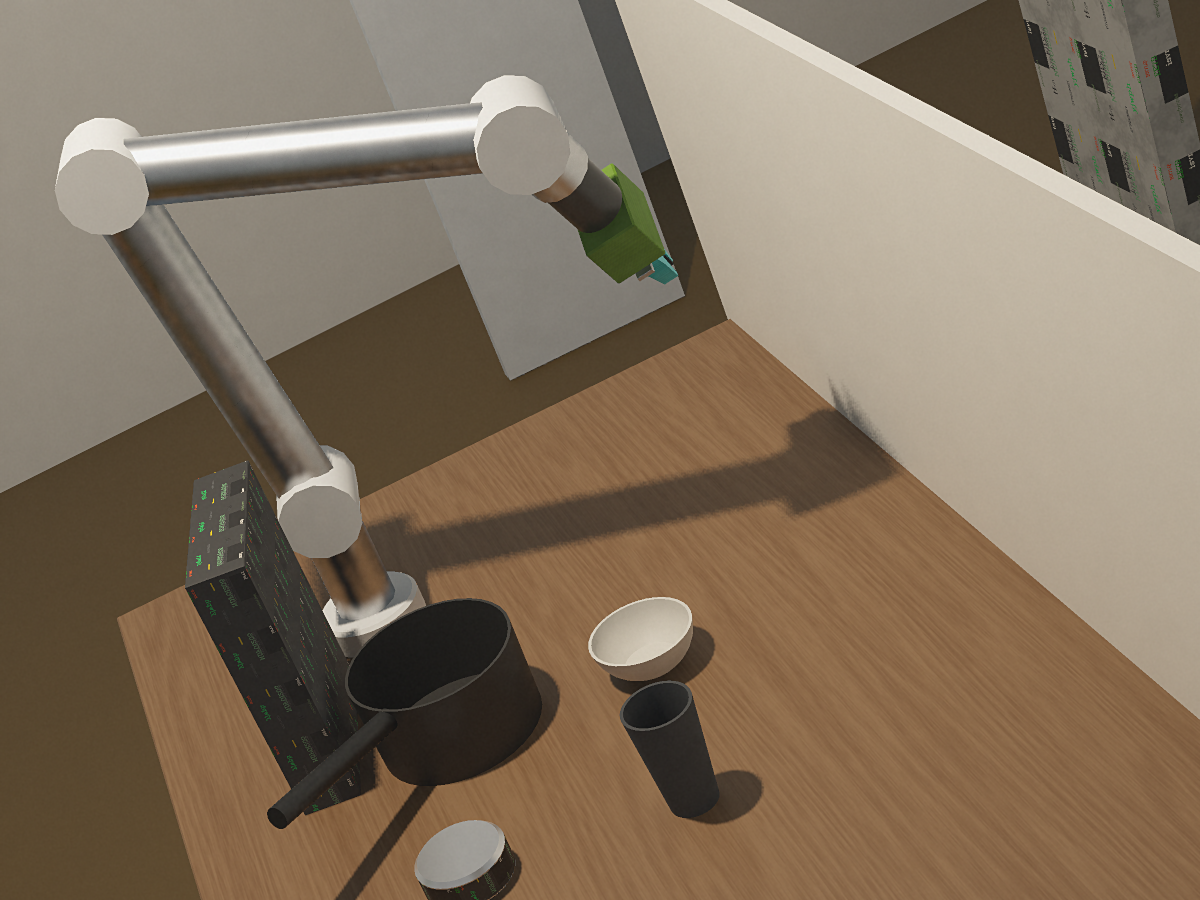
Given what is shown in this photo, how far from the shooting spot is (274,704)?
2037mm

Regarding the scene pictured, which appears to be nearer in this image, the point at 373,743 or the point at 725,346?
the point at 373,743

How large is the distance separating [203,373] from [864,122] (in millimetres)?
708

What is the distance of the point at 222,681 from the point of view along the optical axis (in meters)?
2.361

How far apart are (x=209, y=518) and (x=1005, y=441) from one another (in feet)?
2.441

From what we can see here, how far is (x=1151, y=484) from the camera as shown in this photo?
165.4 cm

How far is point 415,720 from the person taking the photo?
6.643 ft

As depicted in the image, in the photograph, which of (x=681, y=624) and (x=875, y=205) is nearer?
(x=875, y=205)

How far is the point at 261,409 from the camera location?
2.178 meters

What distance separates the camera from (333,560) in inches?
89.22

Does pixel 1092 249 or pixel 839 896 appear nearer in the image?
pixel 1092 249

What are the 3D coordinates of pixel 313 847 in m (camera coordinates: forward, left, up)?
(2.052, 0.269, -0.374)

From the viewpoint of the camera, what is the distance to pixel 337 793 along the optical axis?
209.2 cm

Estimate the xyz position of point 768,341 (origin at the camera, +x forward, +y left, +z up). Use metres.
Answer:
(2.554, -0.197, 0.127)

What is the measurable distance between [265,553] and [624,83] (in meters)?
2.860

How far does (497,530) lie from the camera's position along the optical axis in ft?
7.992

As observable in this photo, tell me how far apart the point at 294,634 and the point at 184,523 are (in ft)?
7.050
